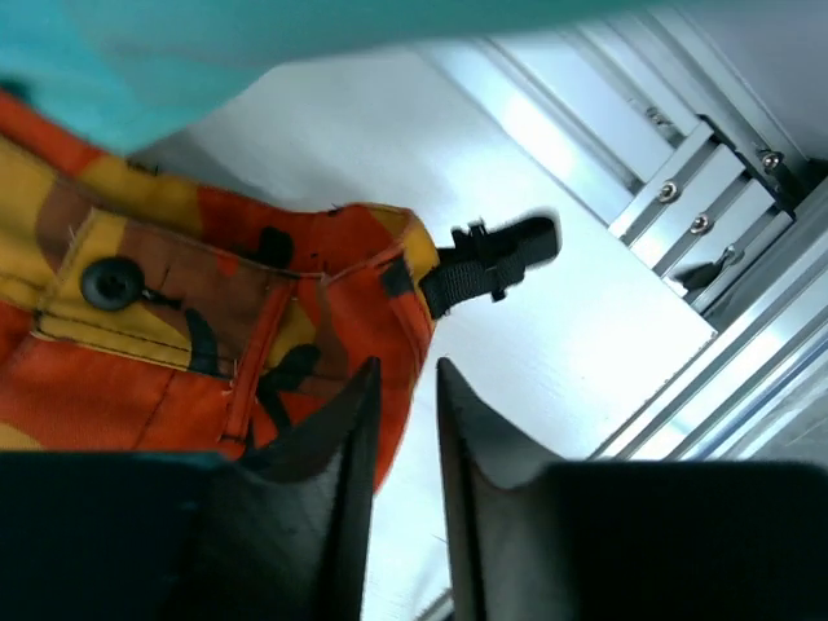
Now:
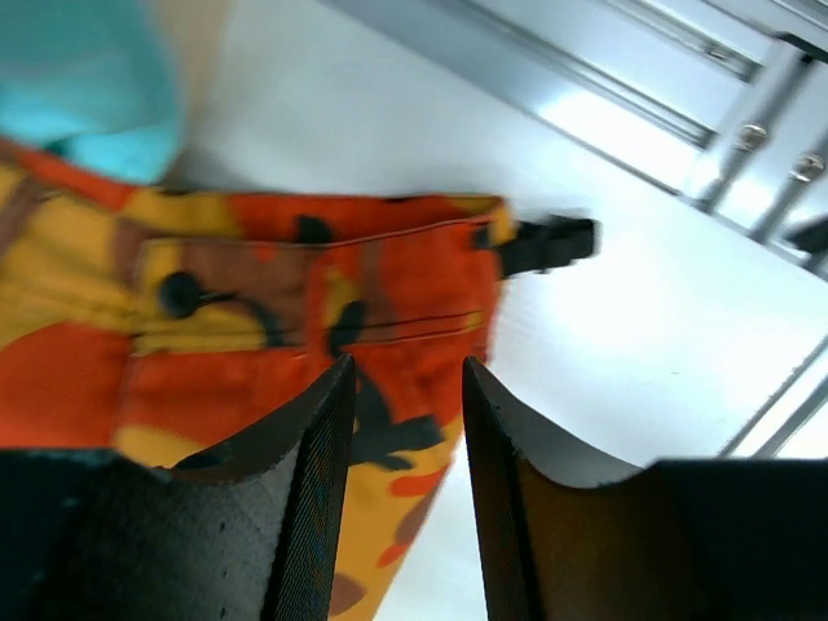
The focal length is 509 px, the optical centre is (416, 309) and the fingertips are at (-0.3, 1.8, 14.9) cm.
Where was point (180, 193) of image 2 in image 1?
[145, 172]
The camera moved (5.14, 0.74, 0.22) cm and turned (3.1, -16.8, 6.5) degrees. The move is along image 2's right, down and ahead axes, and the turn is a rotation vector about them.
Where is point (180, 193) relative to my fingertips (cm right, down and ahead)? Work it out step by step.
In image 1: (145, 172)
Lens distortion: small
With the camera's turn undone = (145, 172) rotated by (-3.1, 16.8, -6.5) degrees = (306, 234)
Shift in x = 306 − 180 = 126 px
Pixels from centre = 306 − 416 = -110 px
Depth = (focal length × move right − pixels from centre × move ahead) / shift = (509 × 5.14 − (-110) × 0.22) / 126 = (2616.26 − (-24.2)) / 126 = 2640.46 / 126 = 21.0 cm
Right of the camera = (x − centre x) × depth / focal length = (180 − 416) × 21.0 / 509 = -9.7 cm
Down from the camera = (y − centre y) × depth / focal length = (193 − 309) × 21.0 / 509 = -4.8 cm
Offset = (right, down, depth) − fingertips = (-9.7, -4.8, 21.0) − (-0.3, 1.8, 14.9) = (-9.4, -6.6, 6.1) cm
Between the fingers? no
